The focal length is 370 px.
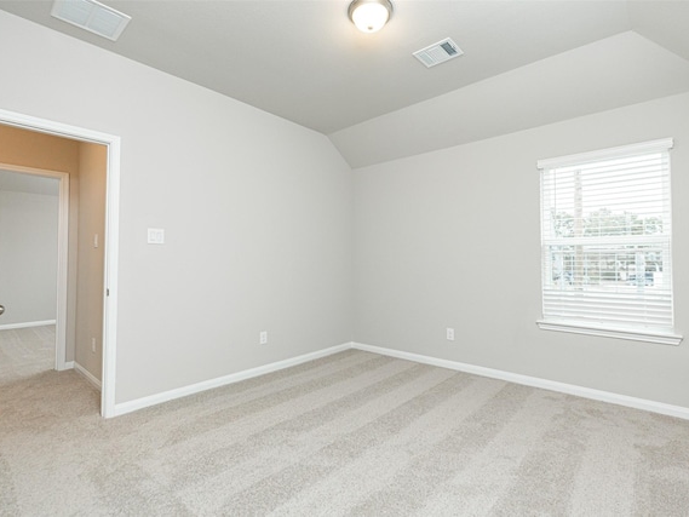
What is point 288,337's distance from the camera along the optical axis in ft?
13.6

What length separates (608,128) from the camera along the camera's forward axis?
304 centimetres

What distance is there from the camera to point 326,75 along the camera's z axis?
10.2ft

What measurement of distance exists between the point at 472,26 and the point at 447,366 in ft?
10.3

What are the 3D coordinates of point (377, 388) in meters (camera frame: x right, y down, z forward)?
(0.30, 1.19, 3.40)

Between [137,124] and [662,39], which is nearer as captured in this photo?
[662,39]

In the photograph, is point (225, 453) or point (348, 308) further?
point (348, 308)

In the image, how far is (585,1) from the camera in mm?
2173

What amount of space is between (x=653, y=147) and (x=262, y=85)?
127 inches

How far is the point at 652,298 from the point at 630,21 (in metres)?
2.00

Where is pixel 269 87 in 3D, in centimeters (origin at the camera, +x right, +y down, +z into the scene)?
(-67, -154, 334)

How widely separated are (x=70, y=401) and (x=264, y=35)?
327cm

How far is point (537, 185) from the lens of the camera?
3422mm

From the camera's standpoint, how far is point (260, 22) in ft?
7.96

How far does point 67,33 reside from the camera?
2.60m

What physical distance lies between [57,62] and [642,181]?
4440mm

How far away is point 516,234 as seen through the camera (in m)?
3.55

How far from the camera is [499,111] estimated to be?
338cm

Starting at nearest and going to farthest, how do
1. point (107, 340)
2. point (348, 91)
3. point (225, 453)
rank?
point (225, 453)
point (107, 340)
point (348, 91)

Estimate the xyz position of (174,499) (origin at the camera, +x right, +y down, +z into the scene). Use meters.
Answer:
(-0.83, 1.18, 1.82)

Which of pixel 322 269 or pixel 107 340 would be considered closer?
pixel 107 340

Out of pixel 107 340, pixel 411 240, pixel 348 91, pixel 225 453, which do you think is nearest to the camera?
pixel 225 453

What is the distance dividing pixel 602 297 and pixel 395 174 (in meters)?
2.51
